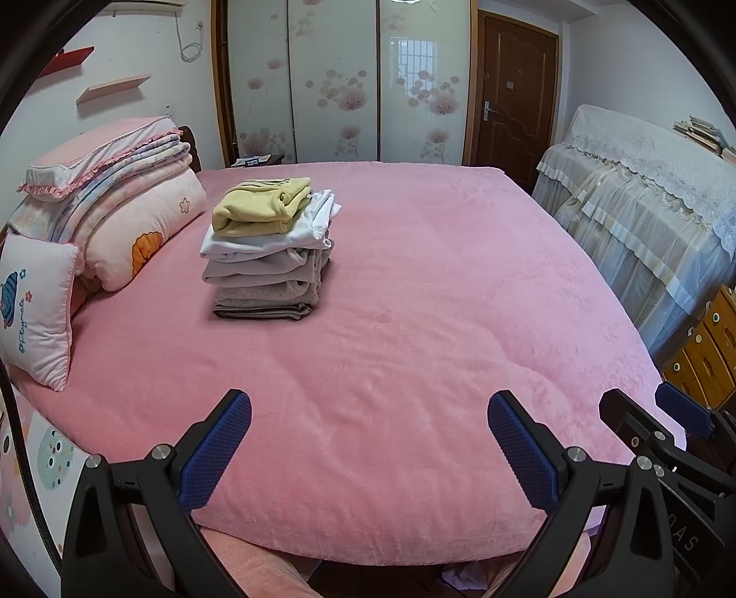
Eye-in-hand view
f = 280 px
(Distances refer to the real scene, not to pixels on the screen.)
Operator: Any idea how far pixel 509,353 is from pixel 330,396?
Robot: approx. 33.2 centimetres
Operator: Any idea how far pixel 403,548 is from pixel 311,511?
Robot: approx. 13.1 centimetres
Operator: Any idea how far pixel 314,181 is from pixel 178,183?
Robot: approx. 65.5 centimetres
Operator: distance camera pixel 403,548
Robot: approx. 27.1 centimetres
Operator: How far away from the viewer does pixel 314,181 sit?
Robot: approx. 126.2 centimetres
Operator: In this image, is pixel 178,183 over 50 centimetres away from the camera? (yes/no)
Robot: yes
